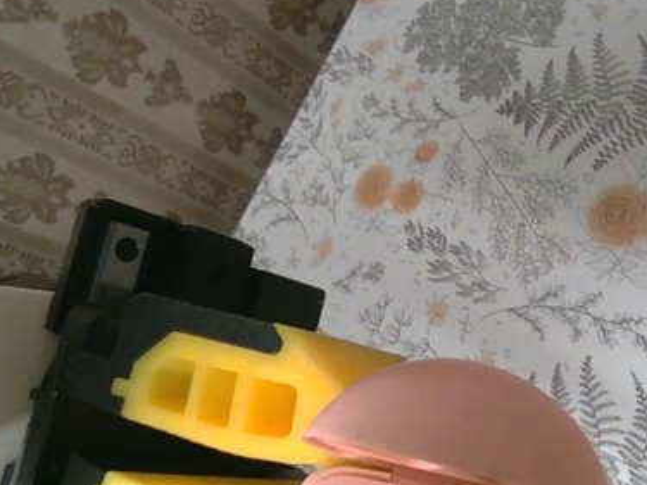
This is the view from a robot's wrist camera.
point (342, 420) distance from point (483, 389) (mm) = 21
point (552, 154) to point (483, 390) straight line (mm) = 400
point (342, 420) depth estimate (mm) = 95
point (114, 328) camera range (mm) = 148
point (113, 214) z distance from camera (mm) = 170
point (114, 328) to point (113, 214) dist (mm) = 34
